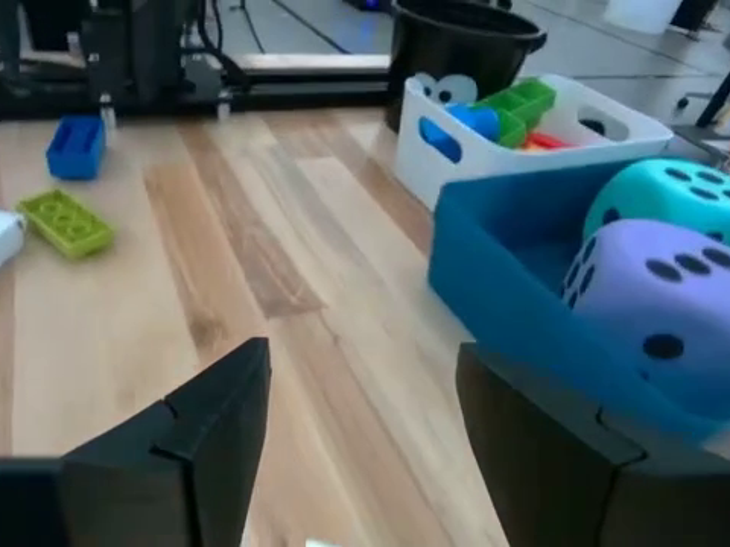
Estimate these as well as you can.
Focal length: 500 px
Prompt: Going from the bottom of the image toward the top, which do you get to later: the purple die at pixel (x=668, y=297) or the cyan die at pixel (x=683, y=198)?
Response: The cyan die

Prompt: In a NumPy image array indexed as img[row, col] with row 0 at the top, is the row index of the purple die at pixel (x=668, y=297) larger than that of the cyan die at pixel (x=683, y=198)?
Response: Yes

